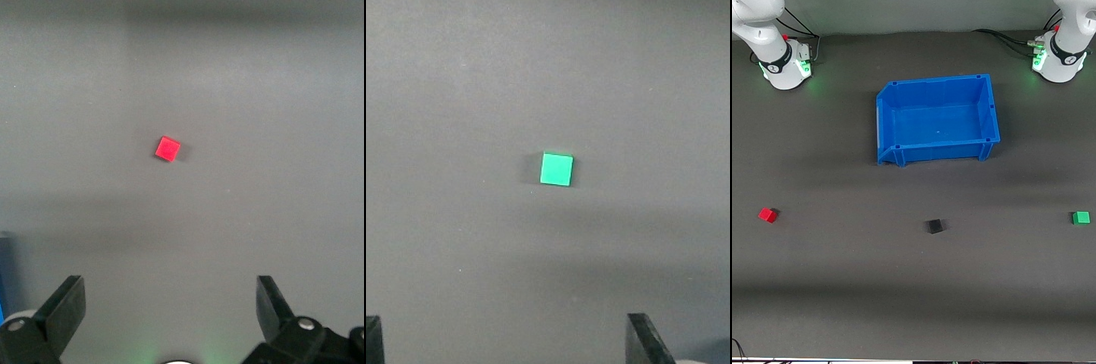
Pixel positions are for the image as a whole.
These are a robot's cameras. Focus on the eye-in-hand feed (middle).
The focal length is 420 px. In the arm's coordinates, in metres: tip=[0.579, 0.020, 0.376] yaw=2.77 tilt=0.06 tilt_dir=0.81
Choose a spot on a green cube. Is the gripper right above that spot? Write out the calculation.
Green cube: pixel (555, 171)
Going straight down, the gripper lands at: (531, 190)
Offset right in the image: about 0.032 m
Offset up in the image: about 0.024 m
Image right, in the arm's axes = (cos(yaw), sin(yaw)) = (cos(2.77), sin(2.77)) = (-0.932, 0.363)
Image up, in the arm's axes = (-sin(yaw), cos(yaw)) = (-0.363, -0.932)
Move = offset right * image right + offset up * image up = 0.032 * (-0.932, 0.363) + 0.024 * (-0.363, -0.932) = (-0.039, -0.011) m
New position = tip + move = (0.579, 0.020) + (-0.039, -0.011) = (0.540, 0.009) m
Length of the move = sqrt((-0.039)^2 + (-0.011)^2) = 0.041 m
Lined up (within 0.02 m)? 0.041 >= 0.02, so no
